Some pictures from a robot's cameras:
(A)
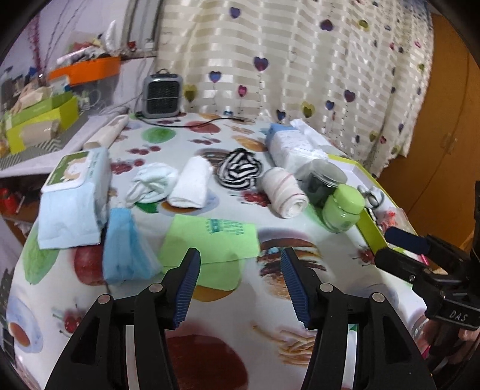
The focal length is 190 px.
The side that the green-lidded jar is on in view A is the right.
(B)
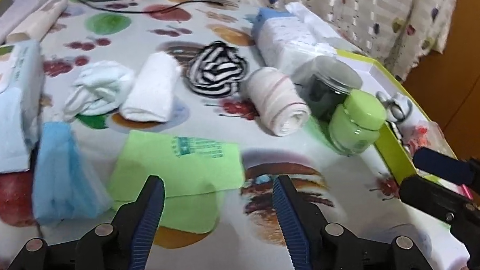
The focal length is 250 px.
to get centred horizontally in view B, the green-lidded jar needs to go left.
